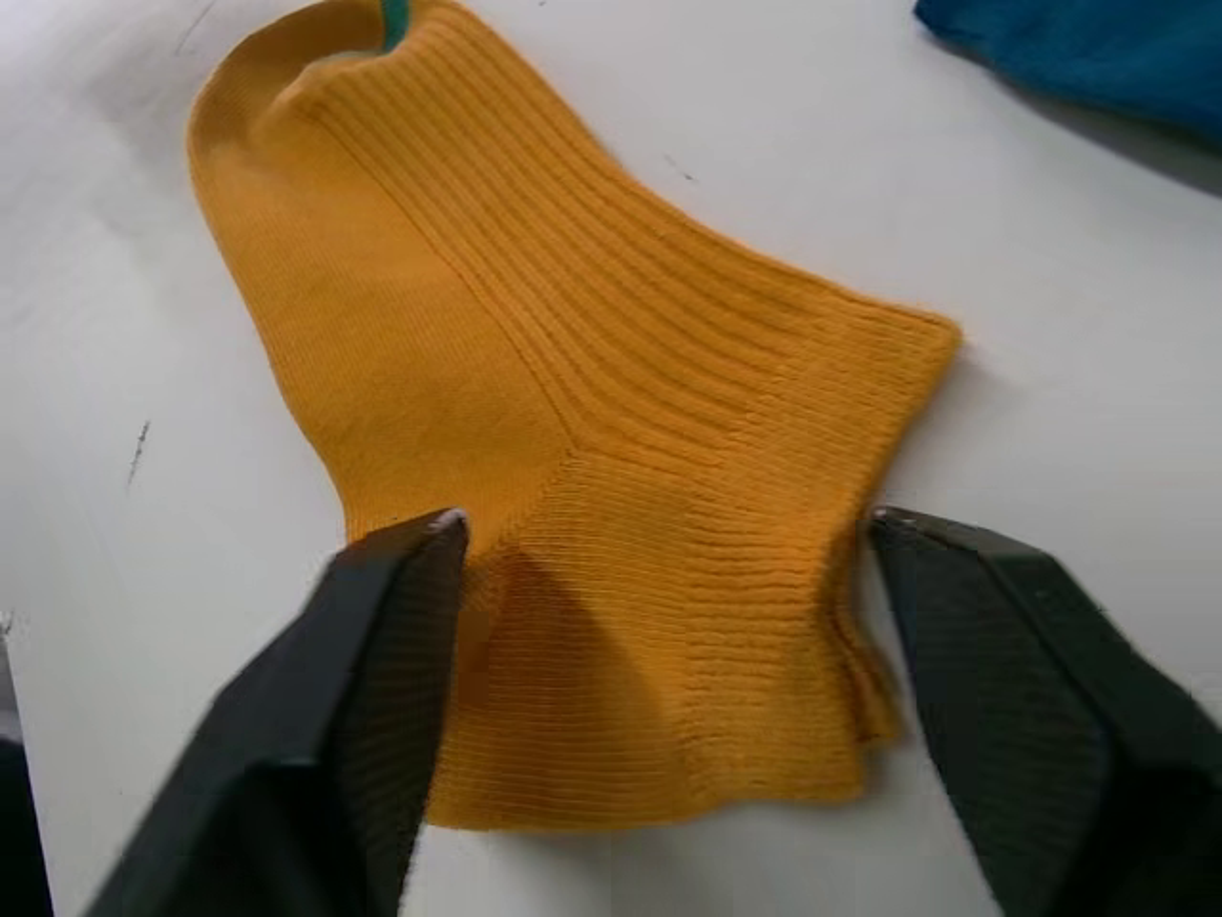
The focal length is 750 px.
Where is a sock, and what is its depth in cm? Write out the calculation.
Location: (659, 415)
Edges: (339, 492), (861, 297)
Size in pixels = √((861 - 339)² + (492 - 297)²) = 557 px
True size ≈ 9.1 cm
Distance = focal length × true size / size in pixels = 750 × 9.1 / 557 = 12.3 cm
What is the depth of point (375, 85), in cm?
17.1
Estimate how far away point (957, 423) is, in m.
0.10
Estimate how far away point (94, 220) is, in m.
0.21
